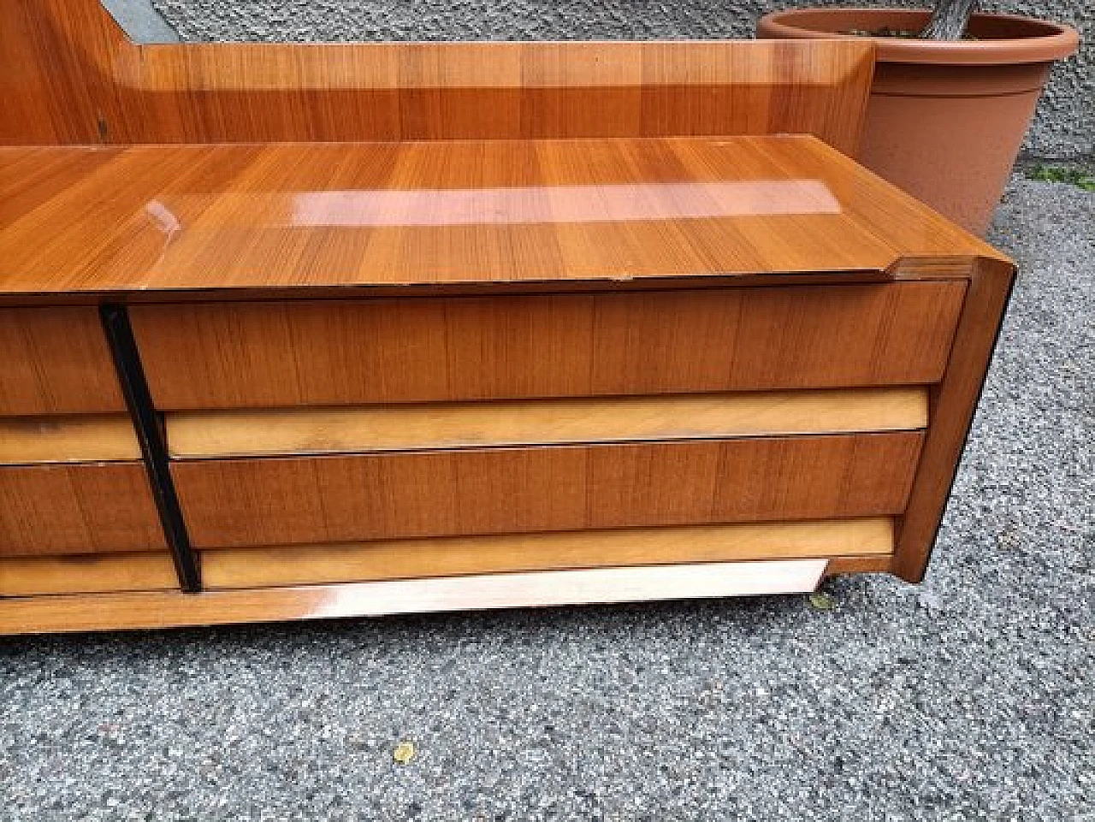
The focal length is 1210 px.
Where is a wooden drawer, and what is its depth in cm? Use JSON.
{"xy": [546, 347], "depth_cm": 108.5}
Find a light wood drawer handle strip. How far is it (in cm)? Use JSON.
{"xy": [540, 421], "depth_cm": 113.3}
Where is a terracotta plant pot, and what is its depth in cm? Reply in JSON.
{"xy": [943, 98], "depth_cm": 185.1}
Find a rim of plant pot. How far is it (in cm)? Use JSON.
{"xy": [912, 50], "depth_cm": 177.7}
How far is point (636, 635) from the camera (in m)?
1.272
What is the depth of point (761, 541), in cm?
123.4
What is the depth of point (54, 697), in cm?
118.8
